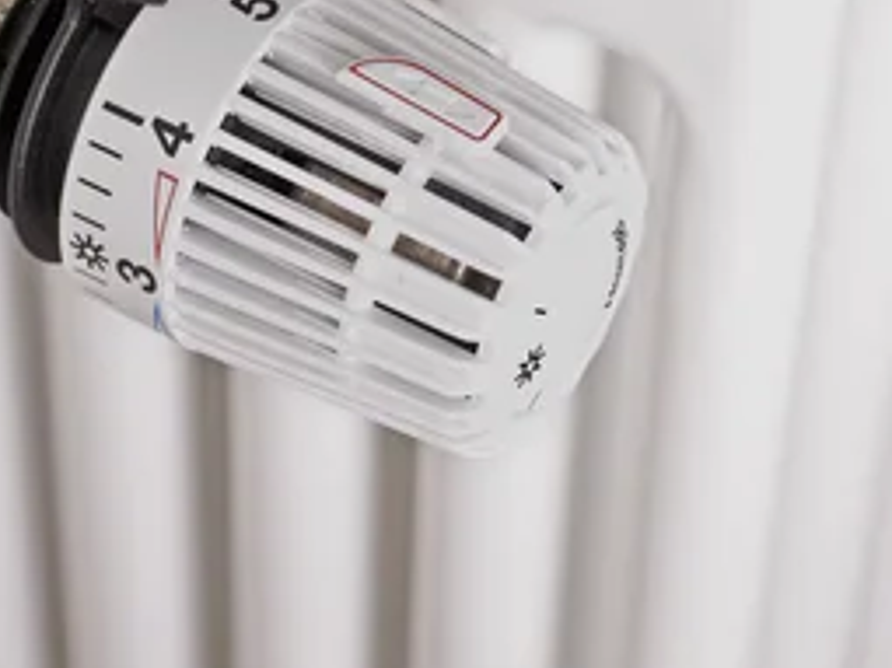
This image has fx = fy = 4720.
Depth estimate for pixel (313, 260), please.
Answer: Depth: 55.7 cm.
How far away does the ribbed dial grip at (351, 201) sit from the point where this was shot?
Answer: About 55.4 cm from the camera.
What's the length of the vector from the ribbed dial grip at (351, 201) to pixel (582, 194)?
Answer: Close to 2.8 cm.
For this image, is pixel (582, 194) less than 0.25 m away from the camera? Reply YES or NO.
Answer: NO
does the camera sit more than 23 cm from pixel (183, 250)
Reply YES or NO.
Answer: YES
